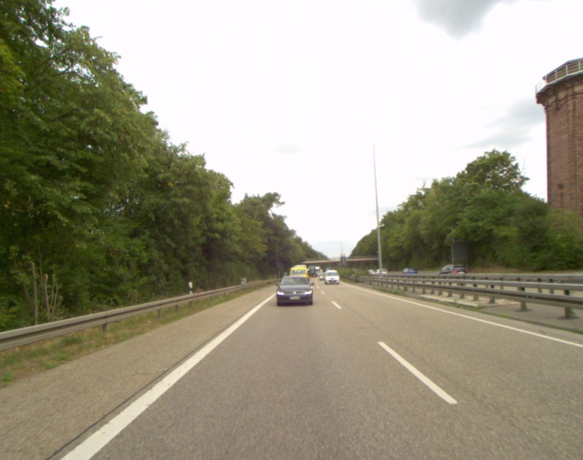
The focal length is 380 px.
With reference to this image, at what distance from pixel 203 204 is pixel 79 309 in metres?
10.9

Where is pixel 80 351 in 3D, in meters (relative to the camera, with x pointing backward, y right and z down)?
(-8.21, -4.64, 2.70)

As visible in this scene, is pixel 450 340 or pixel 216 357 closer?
pixel 216 357

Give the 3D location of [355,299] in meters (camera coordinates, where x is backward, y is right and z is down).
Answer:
(-22.36, 3.74, 4.17)

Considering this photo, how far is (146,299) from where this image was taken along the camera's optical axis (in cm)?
2020

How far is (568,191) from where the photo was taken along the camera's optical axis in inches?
1797

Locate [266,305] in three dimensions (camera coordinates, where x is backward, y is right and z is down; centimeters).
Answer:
(-1938, -130, 393)

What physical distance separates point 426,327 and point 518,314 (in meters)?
3.70

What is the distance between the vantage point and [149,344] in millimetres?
9384

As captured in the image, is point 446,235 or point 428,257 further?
point 428,257

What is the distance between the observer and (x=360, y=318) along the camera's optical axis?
13.3 meters

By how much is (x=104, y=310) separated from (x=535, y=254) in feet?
132

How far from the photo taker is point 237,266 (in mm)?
47142

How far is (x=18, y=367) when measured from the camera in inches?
272

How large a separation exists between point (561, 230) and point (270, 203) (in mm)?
50505

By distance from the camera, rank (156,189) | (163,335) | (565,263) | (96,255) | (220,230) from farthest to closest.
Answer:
(565,263) → (220,230) → (156,189) → (96,255) → (163,335)

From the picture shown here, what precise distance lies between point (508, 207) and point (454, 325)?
42.6m

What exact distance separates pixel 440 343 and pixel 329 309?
882 centimetres

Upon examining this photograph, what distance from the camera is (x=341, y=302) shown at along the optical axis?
2058cm

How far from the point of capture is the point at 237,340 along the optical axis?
9.67m

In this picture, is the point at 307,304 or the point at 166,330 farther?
the point at 307,304

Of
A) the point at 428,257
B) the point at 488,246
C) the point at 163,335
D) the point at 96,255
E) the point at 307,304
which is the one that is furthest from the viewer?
the point at 428,257

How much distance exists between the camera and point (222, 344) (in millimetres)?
9172
